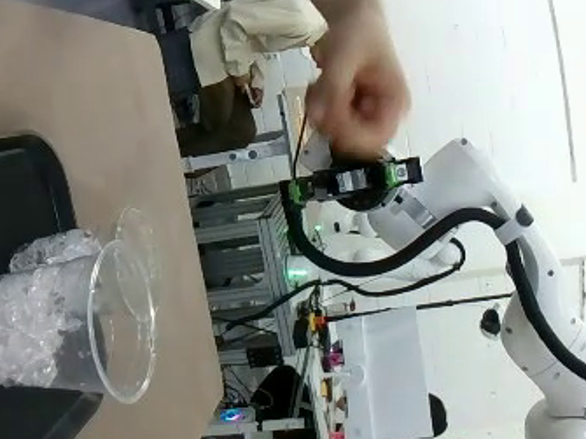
Between the iced cups seen at 32,329 and the spot at pixel 121,362, the distance is 2.5 inches.
Between the spot at pixel 376,191 and the iced cups seen at 32,329, the lens is nearest to the iced cups seen at 32,329.
Looking through the camera, the spot at pixel 121,362 is about 14.1 inches away.
The spot at pixel 576,249 appears at a camera distance of 145.1 inches.
The estimated depth of the spot at pixel 91,93 from the camera is 26.6 inches.
From the camera's viewpoint, the closer of the spot at pixel 488,285 and the spot at pixel 153,163 is the spot at pixel 153,163.
Along the camera's viewing axis, the spot at pixel 572,90 is 137.1 inches out.
